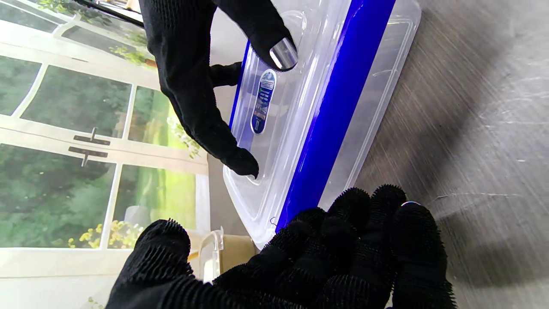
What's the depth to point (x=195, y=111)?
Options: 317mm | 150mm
150mm
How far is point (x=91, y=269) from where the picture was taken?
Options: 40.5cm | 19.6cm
40.5cm
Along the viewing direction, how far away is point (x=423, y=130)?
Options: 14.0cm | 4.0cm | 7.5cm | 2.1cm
14.0cm
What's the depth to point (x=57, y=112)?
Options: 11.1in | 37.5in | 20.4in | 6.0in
20.4in
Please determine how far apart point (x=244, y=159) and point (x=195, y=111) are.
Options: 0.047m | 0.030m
0.047m
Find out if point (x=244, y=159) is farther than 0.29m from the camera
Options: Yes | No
No
